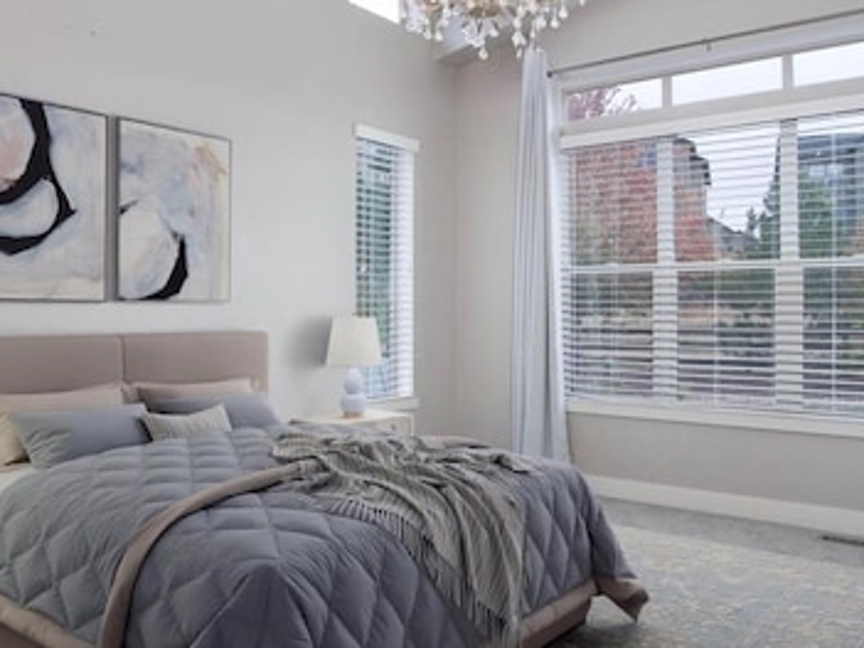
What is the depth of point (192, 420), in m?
3.435
